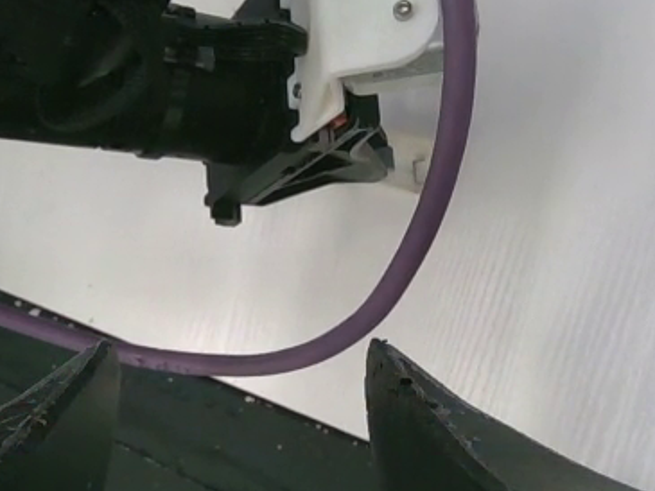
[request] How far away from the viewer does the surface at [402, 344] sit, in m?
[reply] 0.384
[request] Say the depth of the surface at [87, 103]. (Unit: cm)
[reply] 21.7
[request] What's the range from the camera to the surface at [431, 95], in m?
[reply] 0.390
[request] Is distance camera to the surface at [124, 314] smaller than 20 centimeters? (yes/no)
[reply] no
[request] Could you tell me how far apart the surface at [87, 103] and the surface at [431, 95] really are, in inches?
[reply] 8.7
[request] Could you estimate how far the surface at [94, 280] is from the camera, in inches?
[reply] 18.6
